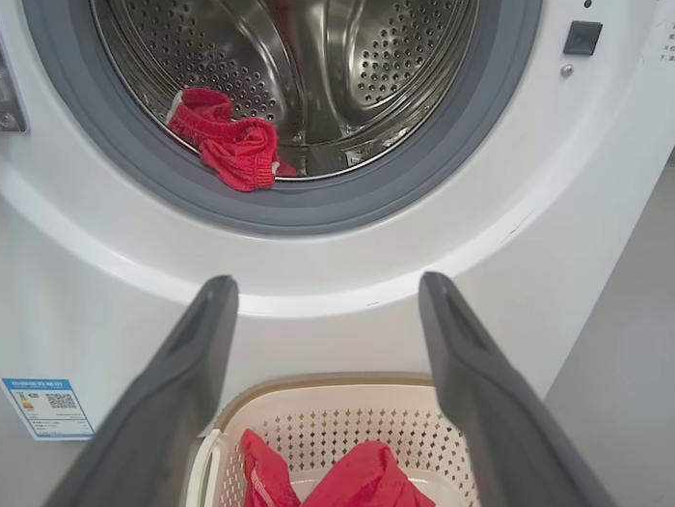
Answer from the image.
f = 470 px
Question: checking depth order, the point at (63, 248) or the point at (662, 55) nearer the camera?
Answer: The point at (662, 55)

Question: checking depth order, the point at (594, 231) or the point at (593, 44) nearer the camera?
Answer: The point at (593, 44)

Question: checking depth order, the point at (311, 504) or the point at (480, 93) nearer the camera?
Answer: The point at (480, 93)

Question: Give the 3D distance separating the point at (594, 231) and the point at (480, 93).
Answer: Around 15.9 cm

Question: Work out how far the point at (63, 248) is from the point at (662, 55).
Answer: Around 45.3 cm

